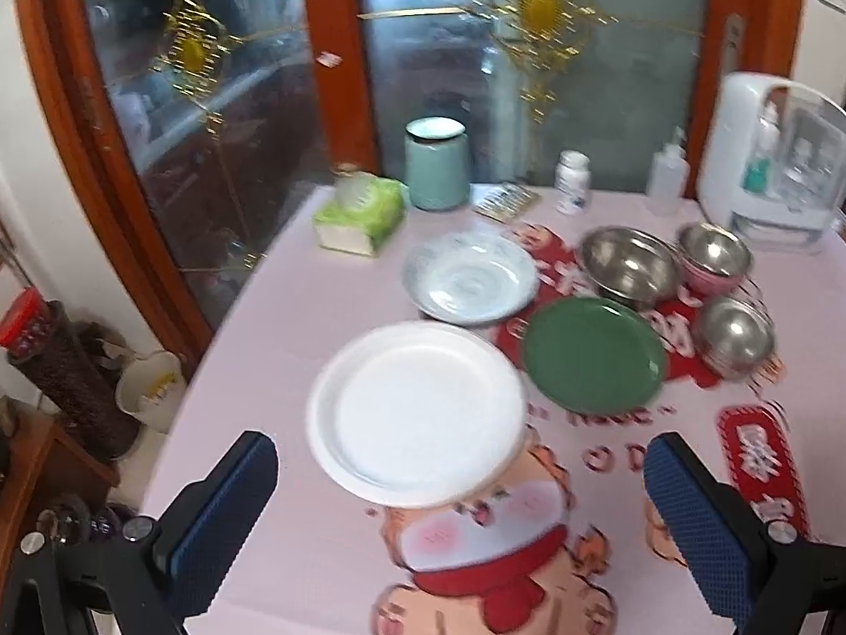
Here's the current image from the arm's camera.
Prompt: Can you estimate how wide the round white plate at <416, 412> actually is? Answer in centimeters.
Response: 23.7 cm.

Prompt: What's the z-distance of the green plate at <591, 354> from the camera? Answer in centimeters.
Response: 50.2 cm.

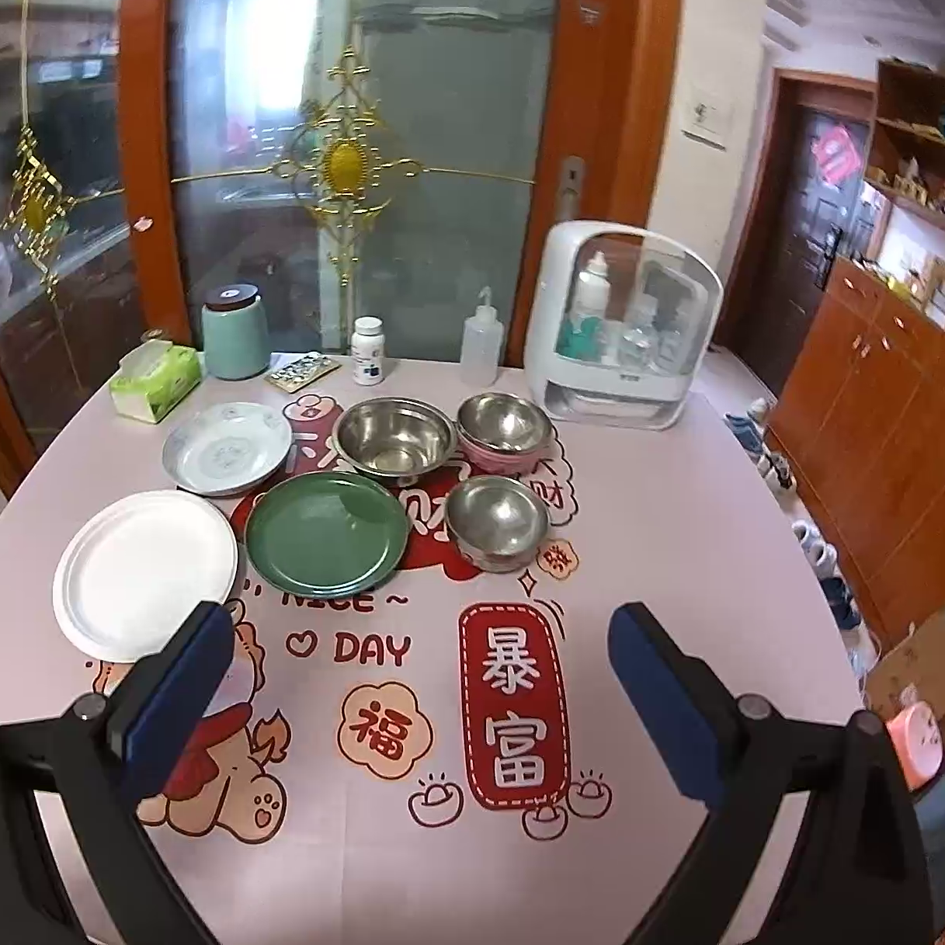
Prompt: Can you estimate how wide the green plate at <322, 533> actually is? Answer in centimeters.
Response: 17.8 cm.

Prompt: What's the z-distance of the green plate at <322, 533> from the camera? Answer in centimeters.
Response: 51.2 cm.

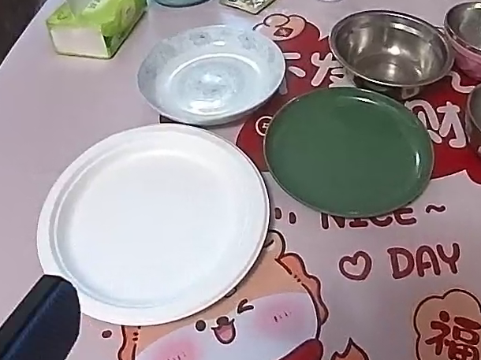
Prompt: What's the z-distance of the green plate at <348, 151> from the camera? Answer in centimeters.
Response: 51.0 cm.

